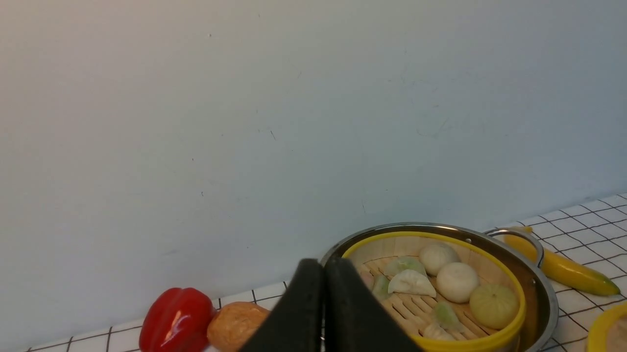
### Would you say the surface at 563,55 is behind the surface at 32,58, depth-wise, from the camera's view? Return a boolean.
true

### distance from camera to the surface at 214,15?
Approximately 0.486 m.

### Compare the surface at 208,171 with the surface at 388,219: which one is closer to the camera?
The surface at 208,171 is nearer.

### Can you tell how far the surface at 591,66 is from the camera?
About 0.702 m from the camera.

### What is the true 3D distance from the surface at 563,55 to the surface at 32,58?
~0.700 m

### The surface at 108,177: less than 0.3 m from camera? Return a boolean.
false

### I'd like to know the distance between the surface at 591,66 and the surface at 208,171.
Best guess: 0.614 m.

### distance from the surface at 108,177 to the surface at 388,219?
I'd say 0.398 m.

